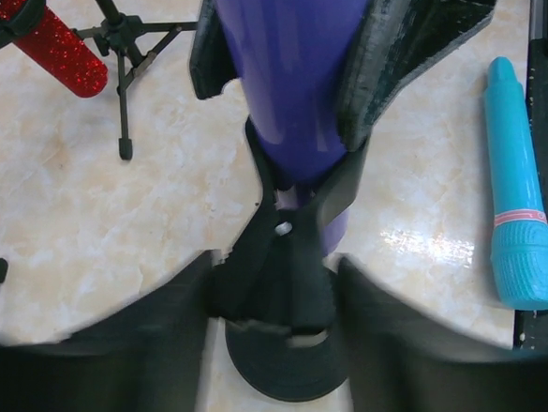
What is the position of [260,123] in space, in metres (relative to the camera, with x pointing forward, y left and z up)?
(0.114, 0.004, 0.023)

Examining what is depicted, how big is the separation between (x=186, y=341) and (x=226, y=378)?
252mm

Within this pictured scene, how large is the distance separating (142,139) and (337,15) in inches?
14.54

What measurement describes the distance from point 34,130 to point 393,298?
459mm

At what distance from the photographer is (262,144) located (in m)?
0.128

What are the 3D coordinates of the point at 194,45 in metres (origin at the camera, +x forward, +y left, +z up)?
(0.103, 0.020, 0.041)

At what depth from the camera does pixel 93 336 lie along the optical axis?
7.4 centimetres

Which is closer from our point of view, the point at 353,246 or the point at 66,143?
the point at 353,246

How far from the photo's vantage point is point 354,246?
1.152 feet

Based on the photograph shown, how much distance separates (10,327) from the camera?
1.162 feet

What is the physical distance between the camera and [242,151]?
40.0 cm

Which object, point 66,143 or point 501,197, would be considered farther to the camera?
point 66,143

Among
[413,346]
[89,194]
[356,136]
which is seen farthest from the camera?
[89,194]

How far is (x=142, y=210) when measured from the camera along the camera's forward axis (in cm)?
38.6

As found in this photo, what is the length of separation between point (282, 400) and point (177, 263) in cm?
14.5

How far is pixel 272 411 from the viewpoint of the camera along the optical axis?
30.7 centimetres

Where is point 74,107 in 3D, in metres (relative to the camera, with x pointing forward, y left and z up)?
(0.445, 0.221, 0.109)

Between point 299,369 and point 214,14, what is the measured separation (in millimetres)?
267

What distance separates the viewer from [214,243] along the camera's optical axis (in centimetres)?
36.5

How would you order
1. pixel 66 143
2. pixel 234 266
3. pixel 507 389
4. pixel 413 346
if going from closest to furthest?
pixel 507 389 < pixel 413 346 < pixel 234 266 < pixel 66 143

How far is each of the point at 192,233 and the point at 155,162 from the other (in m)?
0.088

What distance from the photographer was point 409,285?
333 millimetres

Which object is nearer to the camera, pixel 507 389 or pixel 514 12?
pixel 507 389
